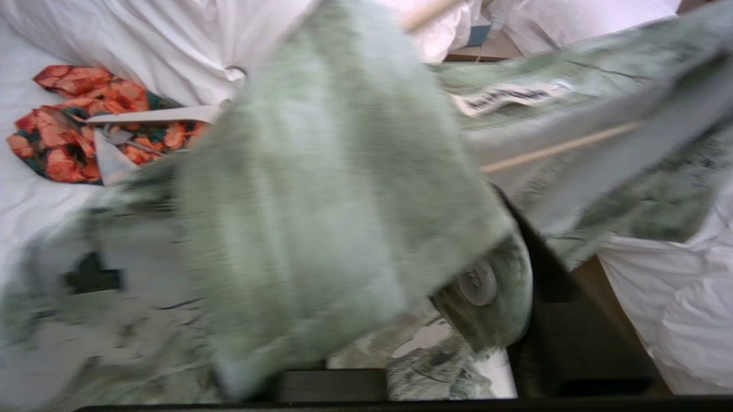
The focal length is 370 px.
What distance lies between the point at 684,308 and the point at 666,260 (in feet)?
0.480

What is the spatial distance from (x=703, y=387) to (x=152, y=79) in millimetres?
1441

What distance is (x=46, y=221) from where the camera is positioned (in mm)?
625

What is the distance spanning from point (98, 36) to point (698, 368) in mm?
1512

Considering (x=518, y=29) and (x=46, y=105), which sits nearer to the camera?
(x=46, y=105)

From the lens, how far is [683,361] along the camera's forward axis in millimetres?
880

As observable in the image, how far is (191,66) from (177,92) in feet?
0.213

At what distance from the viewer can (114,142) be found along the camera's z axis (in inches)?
28.32

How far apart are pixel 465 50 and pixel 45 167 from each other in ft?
4.449

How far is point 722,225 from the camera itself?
0.877m

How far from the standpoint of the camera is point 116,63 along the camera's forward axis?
77.3cm

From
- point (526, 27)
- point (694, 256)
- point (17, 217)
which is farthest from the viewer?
point (526, 27)

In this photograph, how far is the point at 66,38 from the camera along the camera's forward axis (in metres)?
0.780

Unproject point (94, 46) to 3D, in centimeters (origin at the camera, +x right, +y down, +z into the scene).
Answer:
(-56.7, -34.8, 76.9)

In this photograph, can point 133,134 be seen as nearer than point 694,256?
Yes

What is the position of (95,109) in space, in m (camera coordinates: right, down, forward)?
(-0.545, -0.209, 0.742)

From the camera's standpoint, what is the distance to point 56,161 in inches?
25.85

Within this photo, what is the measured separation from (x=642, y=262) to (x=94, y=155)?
1.349 metres

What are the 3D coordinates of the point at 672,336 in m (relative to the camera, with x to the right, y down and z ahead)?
(0.746, 0.302, 0.899)

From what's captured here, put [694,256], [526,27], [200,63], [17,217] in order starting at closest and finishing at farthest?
1. [17,217]
2. [200,63]
3. [694,256]
4. [526,27]

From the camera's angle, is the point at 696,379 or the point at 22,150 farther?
the point at 696,379

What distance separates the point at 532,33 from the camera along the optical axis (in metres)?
1.492

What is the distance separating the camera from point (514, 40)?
5.174 ft
